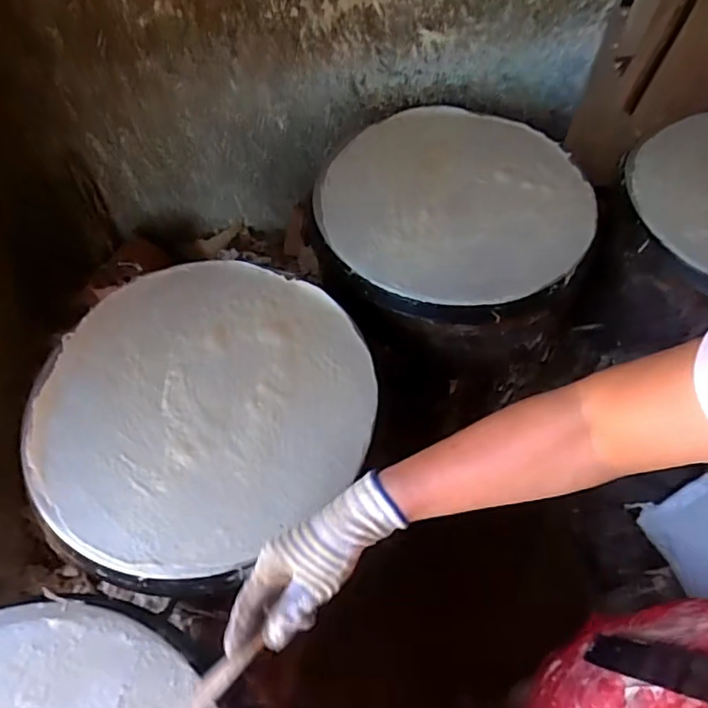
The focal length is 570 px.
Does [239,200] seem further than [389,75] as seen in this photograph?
Yes

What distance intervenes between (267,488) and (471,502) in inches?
8.14

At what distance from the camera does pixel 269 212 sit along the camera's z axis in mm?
1167

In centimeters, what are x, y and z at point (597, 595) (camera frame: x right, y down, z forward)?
(55.0, 54.4, 129.2)

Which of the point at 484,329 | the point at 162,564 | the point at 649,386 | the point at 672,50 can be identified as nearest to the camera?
the point at 649,386

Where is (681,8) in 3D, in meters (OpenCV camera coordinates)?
(1.204, -1.269, 2.103)

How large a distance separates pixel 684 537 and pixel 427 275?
559 mm

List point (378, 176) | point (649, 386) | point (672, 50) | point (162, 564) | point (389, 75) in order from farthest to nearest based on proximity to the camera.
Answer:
1. point (672, 50)
2. point (389, 75)
3. point (378, 176)
4. point (162, 564)
5. point (649, 386)

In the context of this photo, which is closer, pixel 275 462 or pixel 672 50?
pixel 275 462

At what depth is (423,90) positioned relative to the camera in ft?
3.231

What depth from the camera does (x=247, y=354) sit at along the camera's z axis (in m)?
0.639

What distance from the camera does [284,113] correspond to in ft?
3.232

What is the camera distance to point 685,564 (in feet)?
2.807

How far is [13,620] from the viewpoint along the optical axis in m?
0.515

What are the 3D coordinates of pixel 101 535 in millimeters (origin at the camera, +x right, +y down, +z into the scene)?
(-239, 172, 543)

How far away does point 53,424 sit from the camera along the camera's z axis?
23.56 inches

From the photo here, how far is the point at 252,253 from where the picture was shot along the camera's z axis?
114.9cm

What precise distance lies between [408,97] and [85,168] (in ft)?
1.922

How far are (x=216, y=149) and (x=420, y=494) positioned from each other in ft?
2.645

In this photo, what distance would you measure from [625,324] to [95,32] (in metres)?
0.895

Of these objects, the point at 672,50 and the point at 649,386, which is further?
the point at 672,50

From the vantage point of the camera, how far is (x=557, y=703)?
1.967 feet

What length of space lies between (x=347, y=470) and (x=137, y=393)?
243 mm
